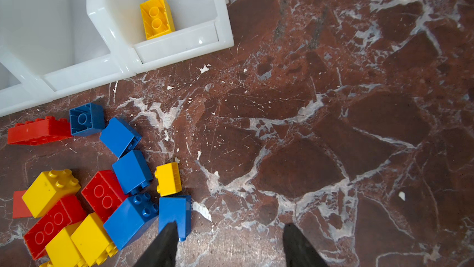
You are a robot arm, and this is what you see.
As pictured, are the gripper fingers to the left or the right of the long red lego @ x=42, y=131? right
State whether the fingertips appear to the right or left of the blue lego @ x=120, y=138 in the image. right
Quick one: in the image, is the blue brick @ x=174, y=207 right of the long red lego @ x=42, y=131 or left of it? right
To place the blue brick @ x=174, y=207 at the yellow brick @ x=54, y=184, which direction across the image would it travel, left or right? left
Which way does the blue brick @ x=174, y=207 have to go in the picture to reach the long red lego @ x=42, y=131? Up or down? up
